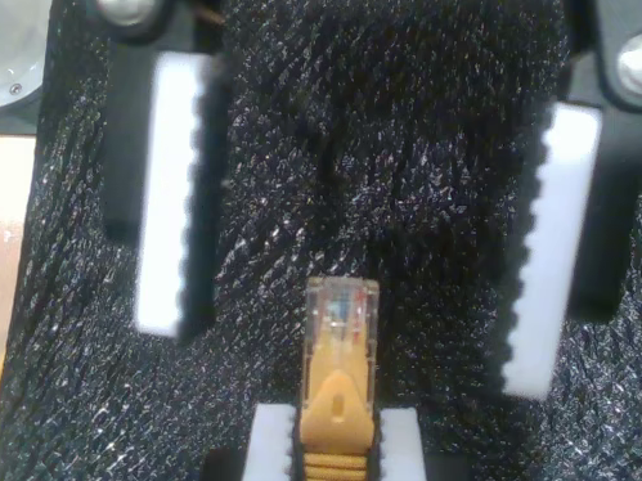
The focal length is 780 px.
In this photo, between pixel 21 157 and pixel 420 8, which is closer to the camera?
pixel 420 8

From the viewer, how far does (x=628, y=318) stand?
390 mm

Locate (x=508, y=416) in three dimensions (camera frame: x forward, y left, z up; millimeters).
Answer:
(391, -94, -88)

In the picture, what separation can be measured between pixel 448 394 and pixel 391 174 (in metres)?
0.12

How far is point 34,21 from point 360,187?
0.30m

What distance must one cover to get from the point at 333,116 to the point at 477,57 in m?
0.08

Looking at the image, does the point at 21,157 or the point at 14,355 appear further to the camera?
the point at 21,157

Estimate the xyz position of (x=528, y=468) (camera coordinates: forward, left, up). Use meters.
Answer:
(0.385, -0.102, -0.113)

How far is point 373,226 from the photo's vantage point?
41.9 cm

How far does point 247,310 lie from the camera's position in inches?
16.75

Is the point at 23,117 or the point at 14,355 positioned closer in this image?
the point at 14,355

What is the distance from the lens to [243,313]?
16.76 inches

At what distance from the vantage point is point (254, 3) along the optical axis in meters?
0.46

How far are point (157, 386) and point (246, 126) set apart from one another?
152 millimetres

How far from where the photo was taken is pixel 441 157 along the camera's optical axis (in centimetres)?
42.0

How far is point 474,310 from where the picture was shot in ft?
1.32

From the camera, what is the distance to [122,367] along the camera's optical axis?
437 mm

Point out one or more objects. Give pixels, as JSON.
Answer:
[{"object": "plug", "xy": [342, 315]}]
